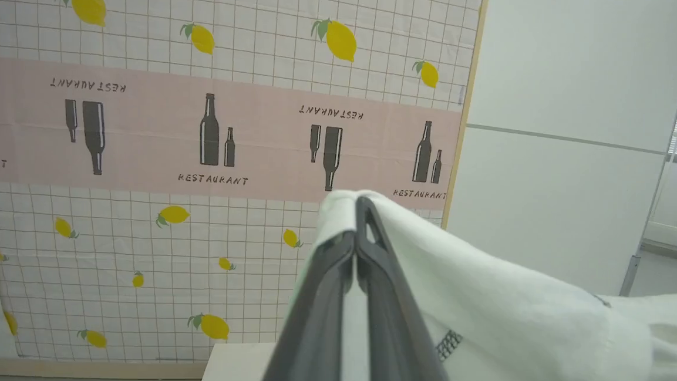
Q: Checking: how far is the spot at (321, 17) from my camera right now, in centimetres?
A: 71.4
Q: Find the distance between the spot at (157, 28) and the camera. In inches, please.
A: 26.0
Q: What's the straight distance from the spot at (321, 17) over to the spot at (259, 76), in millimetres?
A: 216
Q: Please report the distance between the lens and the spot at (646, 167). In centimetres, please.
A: 122.4
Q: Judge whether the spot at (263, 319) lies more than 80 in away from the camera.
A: no
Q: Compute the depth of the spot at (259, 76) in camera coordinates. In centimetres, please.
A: 72.3
